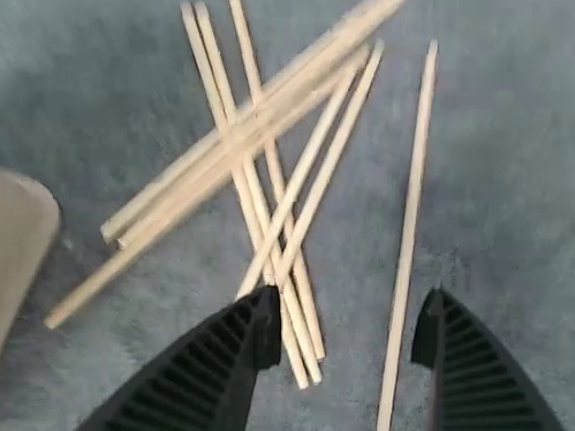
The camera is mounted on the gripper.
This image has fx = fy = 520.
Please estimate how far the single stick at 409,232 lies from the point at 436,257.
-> 0.7 inches
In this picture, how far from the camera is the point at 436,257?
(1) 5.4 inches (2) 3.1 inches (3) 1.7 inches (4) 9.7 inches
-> 4
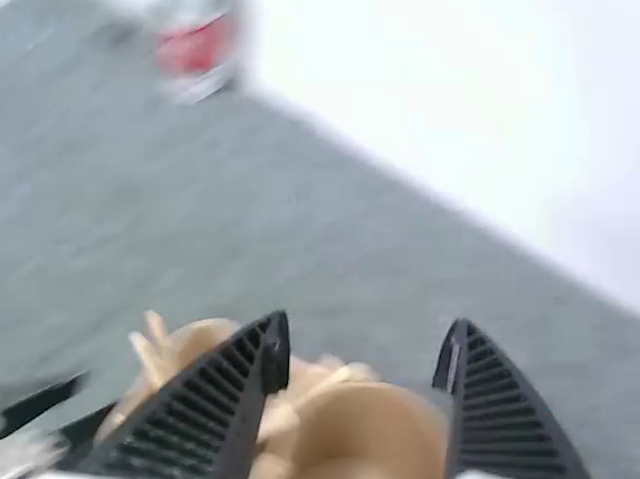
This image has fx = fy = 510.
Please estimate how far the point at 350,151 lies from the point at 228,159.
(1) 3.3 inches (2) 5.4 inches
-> 2
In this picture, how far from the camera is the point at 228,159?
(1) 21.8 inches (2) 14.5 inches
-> 1
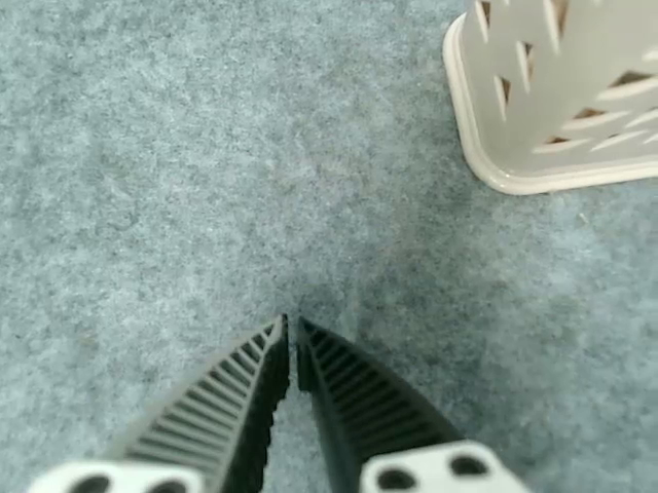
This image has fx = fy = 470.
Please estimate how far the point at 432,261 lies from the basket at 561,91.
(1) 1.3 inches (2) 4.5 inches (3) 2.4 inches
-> 3
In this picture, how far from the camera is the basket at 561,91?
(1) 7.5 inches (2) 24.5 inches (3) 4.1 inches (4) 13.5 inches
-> 3
